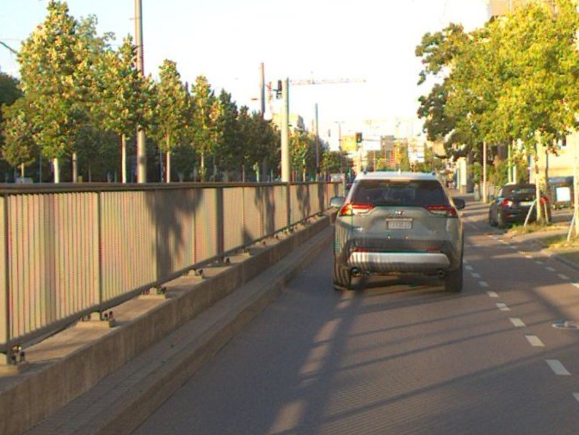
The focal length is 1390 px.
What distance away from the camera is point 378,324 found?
15099mm

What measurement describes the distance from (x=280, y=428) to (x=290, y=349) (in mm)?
3977

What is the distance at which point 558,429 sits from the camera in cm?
877

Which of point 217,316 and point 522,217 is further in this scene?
point 522,217

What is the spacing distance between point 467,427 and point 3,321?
2913 millimetres

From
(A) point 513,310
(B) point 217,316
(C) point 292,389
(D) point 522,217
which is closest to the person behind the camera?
(C) point 292,389

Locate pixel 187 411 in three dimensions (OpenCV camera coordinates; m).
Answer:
(-0.68, 1.23, 9.44)

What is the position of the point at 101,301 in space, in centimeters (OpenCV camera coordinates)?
(-137, 59, 1042)

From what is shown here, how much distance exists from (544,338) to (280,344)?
2.69m

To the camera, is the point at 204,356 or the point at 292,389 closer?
the point at 292,389

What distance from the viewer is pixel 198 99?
69589 millimetres

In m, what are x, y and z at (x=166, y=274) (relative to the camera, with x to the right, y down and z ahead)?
(-1.15, 0.51, 13.33)

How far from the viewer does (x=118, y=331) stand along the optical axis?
10.1m

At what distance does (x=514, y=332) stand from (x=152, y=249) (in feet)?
13.0

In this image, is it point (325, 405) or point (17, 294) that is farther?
point (325, 405)

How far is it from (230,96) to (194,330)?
66.5 metres

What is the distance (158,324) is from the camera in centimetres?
1188

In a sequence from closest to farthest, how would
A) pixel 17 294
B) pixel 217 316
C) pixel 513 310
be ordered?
1. pixel 17 294
2. pixel 217 316
3. pixel 513 310

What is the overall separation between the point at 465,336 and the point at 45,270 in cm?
608

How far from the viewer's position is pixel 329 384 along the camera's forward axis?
10701mm

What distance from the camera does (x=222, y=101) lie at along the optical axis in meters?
79.1

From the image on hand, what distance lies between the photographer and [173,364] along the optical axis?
10744 mm

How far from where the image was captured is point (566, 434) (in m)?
8.45
